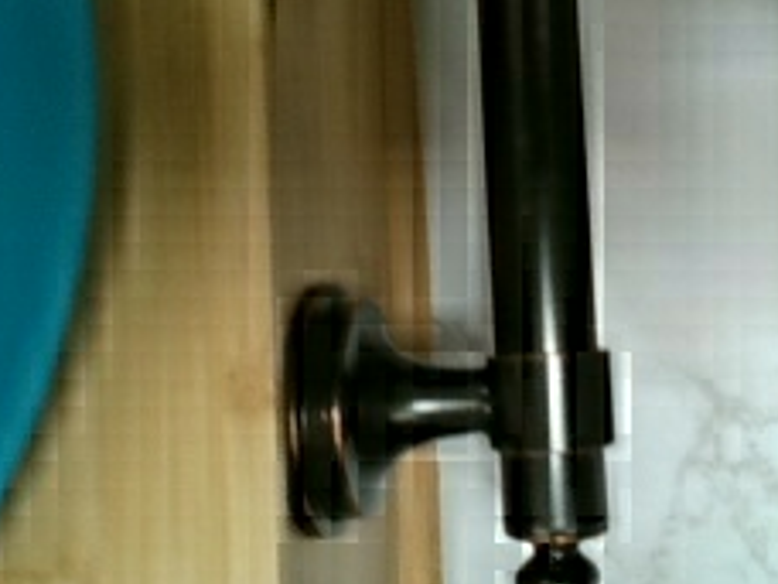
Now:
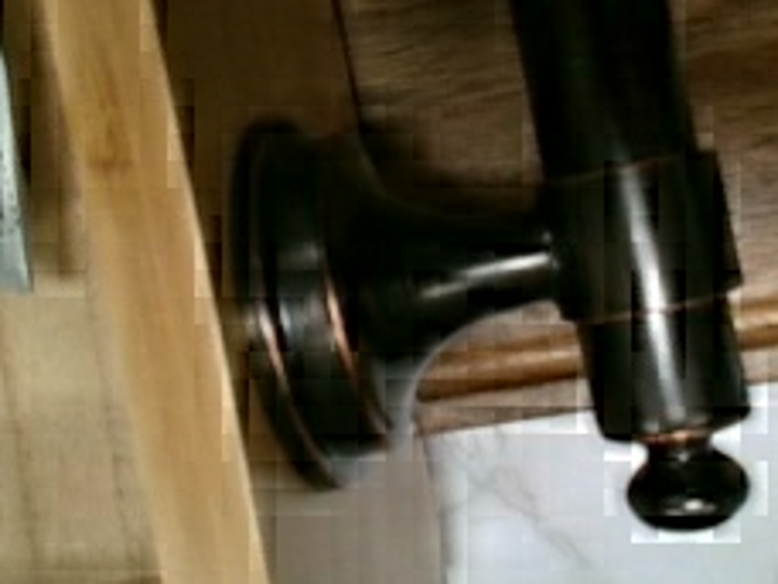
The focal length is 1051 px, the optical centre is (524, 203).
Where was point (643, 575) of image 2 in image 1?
out of view
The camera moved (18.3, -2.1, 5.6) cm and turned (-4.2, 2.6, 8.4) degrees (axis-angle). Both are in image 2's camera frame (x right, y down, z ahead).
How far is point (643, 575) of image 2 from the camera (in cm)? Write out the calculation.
Same point in image 1: out of view, so can't triangulate
Depth by eye ≈ 22.6 cm
